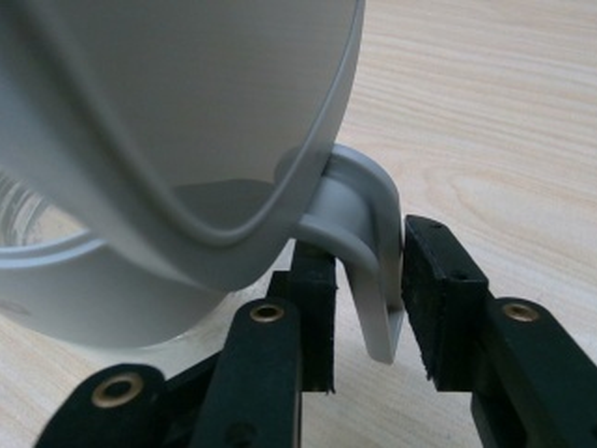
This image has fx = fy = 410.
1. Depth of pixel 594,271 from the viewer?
0.153 m.
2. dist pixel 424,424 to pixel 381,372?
0.022 m.
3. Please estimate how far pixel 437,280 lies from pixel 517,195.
0.134 m.
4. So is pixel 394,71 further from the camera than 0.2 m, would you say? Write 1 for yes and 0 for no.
1
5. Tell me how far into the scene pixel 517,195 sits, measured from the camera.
0.181 m.
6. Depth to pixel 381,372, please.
0.145 m.
